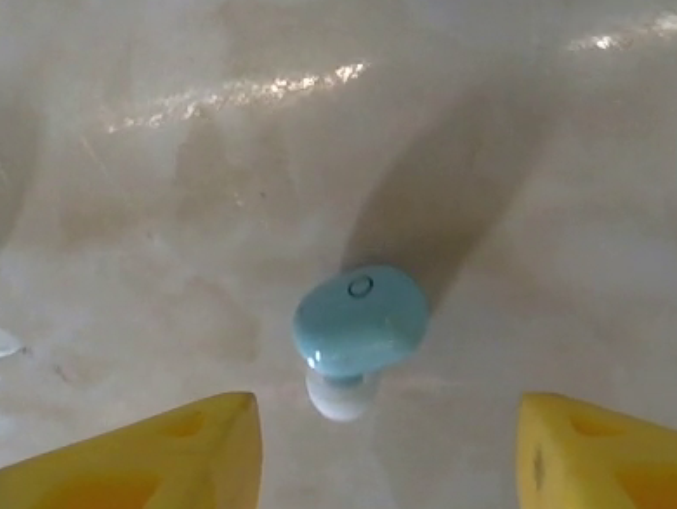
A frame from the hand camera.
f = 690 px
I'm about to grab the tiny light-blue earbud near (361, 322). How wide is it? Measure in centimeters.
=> 1.7 centimeters
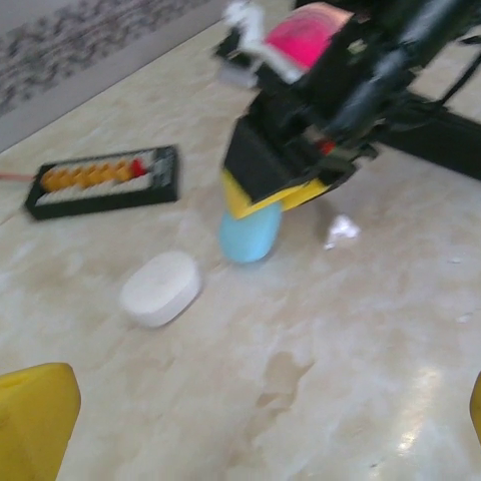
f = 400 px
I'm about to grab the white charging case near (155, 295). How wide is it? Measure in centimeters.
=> 5.8 centimeters
